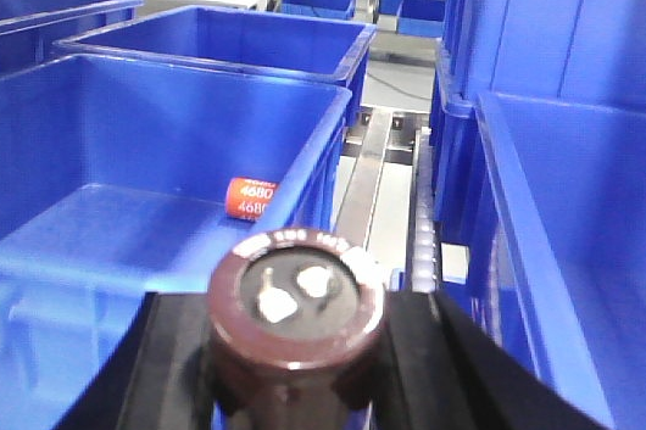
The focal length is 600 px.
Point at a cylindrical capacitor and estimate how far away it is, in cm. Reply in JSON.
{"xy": [295, 368], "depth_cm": 8.6}
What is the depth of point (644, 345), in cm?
51.6
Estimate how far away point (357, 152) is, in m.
1.096
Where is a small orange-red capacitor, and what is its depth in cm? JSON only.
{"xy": [251, 197], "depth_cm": 66.6}
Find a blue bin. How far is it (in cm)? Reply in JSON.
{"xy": [148, 137], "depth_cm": 69.7}
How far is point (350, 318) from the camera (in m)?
0.092
